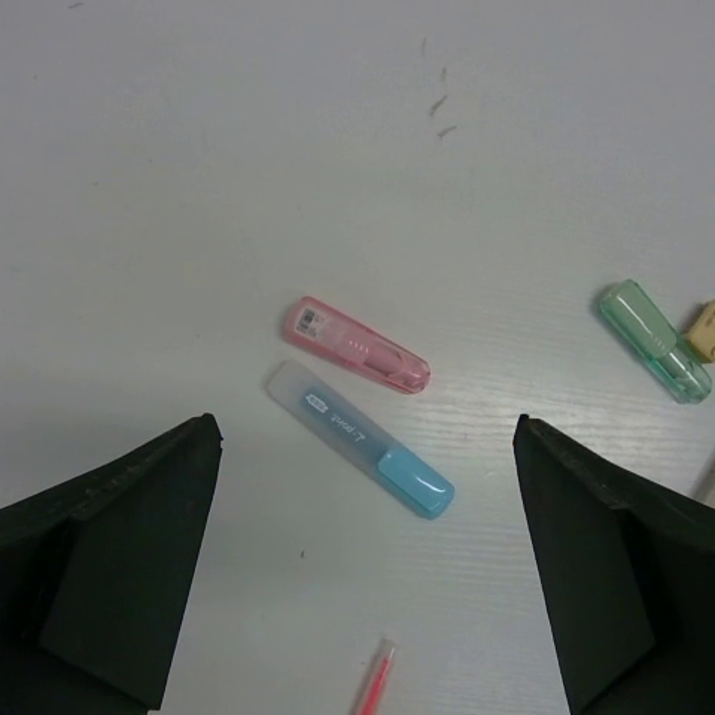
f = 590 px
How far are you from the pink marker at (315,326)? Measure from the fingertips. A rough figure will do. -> Something like 178 millimetres.
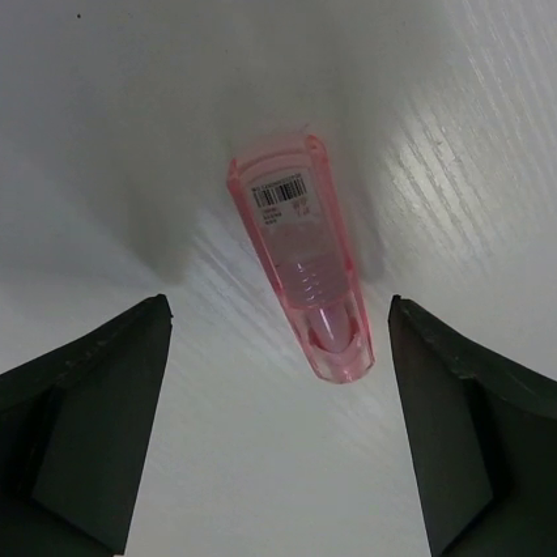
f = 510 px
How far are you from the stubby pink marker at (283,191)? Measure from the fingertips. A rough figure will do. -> Something like 37 millimetres.
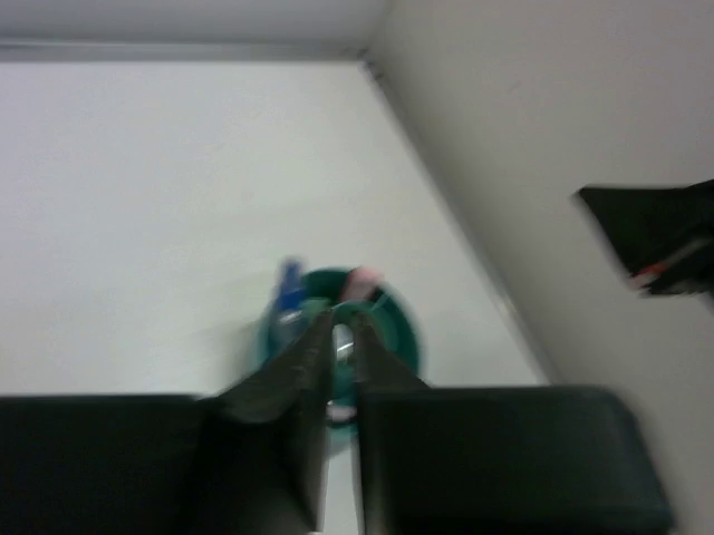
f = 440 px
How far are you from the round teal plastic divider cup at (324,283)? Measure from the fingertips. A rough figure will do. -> Something like 271 millimetres.
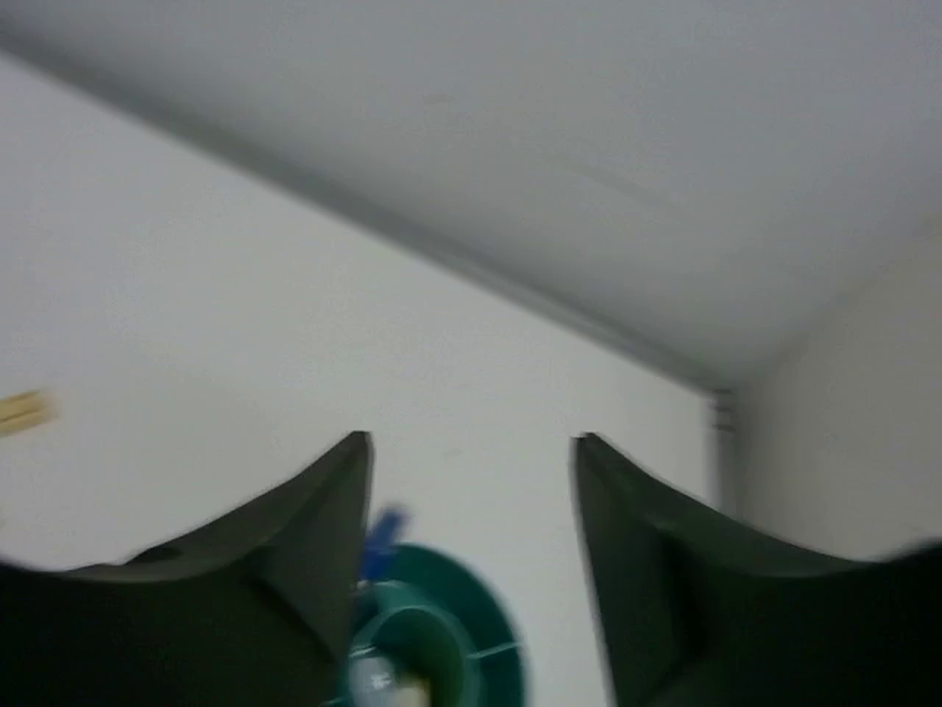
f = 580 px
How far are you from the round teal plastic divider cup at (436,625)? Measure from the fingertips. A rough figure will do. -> Something like 199 millimetres.
